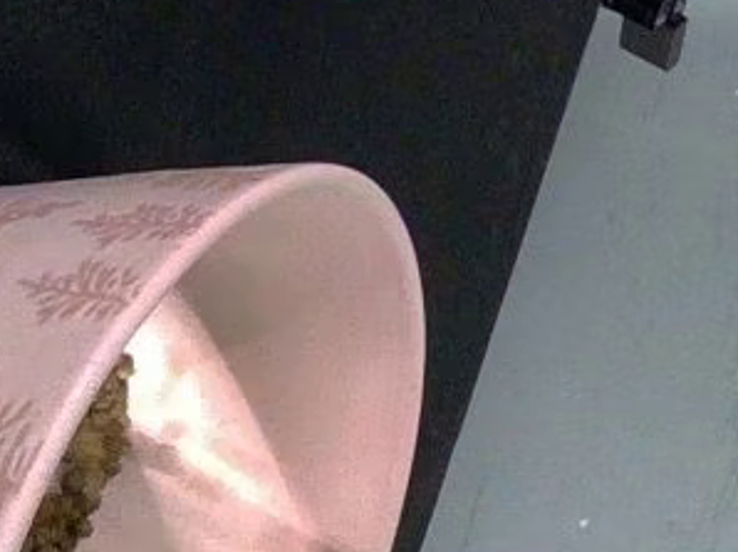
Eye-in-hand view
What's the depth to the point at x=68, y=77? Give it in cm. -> approximately 20.9 cm
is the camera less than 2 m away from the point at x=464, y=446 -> yes
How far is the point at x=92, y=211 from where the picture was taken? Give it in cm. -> approximately 14.1 cm
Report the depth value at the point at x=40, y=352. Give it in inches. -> approximately 4.6 in
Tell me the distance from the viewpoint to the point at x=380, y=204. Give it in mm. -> approximately 177 mm
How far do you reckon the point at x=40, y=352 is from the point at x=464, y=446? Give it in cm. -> approximately 73.7 cm
